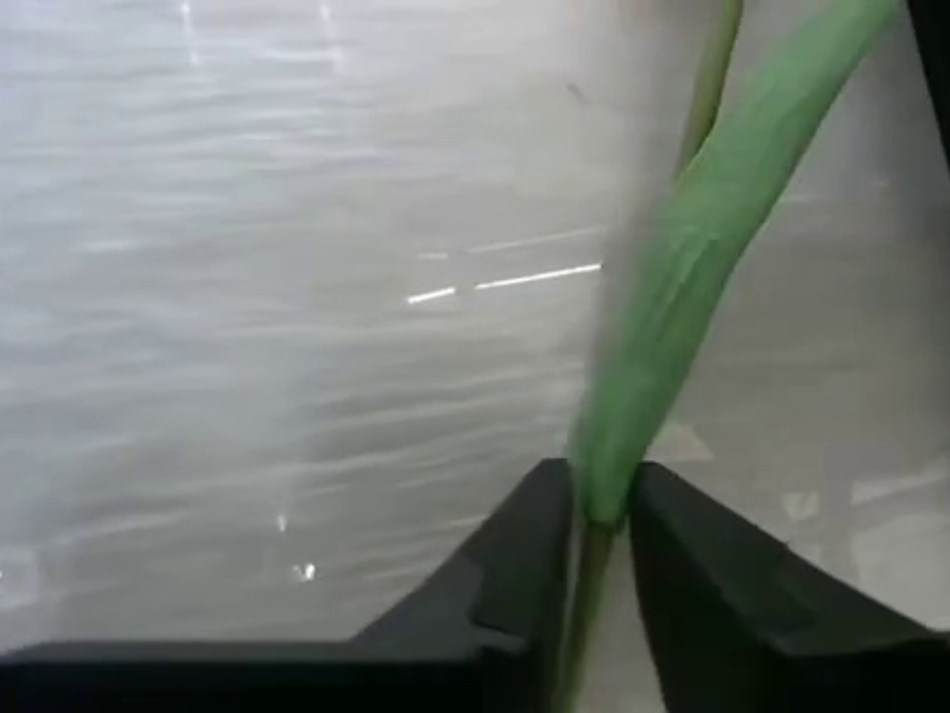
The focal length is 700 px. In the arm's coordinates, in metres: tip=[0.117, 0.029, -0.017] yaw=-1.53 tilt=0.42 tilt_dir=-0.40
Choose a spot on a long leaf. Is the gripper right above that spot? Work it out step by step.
Long leaf: at (602, 497)
Spot straight below the gripper: (617, 498)
Gap right in the picture ≈ -0.005 m
Gap up in the picture ≈ 0.001 m
Picture right, in the arm's axes = (cos(yaw), sin(yaw)) = (cos(-1.53), sin(-1.53)) = (0.041, -0.999)
Picture up, in the arm's axes = (-sin(yaw), cos(yaw)) = (0.999, 0.041)
Move = gap right * picture right + gap up * picture up = -0.005 * (0.041, -0.999) + 0.001 * (0.999, 0.041) = (0.001, 0.005) m
Target = tip + move = (0.117, 0.029) + (0.001, 0.005) = (0.118, 0.034) m
Length of the move = sqrt(0.001^2 + 0.005^2) = 0.005 m
Lined up (within 0.02 m)? 0.005 < 0.02, so yes
